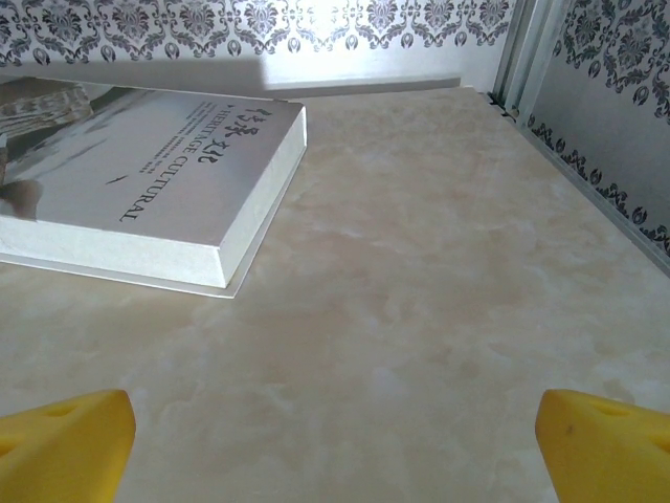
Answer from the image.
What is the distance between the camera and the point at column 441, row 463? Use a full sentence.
The depth of the point at column 441, row 463 is 16.9 cm.
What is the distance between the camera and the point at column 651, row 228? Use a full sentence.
The depth of the point at column 651, row 228 is 33.7 cm.
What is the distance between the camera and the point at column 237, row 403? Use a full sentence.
The depth of the point at column 237, row 403 is 18.6 cm.
